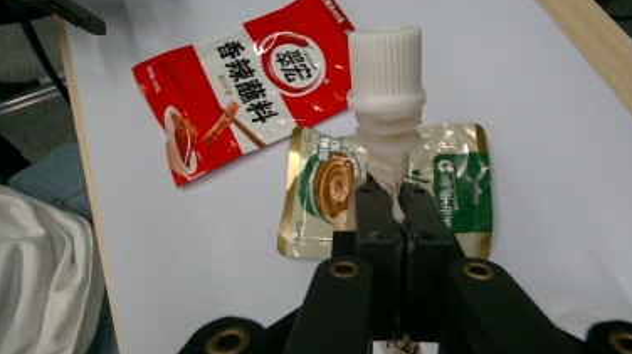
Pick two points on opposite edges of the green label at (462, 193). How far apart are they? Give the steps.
Real span ≈ 6.8 cm
Endpoints: (460, 155), (464, 231)
Span in the image = √((464 − 460)² + (231 − 155)²) = 76 px
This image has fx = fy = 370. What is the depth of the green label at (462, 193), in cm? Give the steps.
Depth = focal length × real span / span in the image = 370 × 6.8 / 76 = 33.1 cm
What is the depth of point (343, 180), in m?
0.323
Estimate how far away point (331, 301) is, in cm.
6.1
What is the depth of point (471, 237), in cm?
30.3
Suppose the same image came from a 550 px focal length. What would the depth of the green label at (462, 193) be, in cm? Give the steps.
Depth = focal length × real span / span in the image = 550 × 6.8 / 76 = 49.2 cm
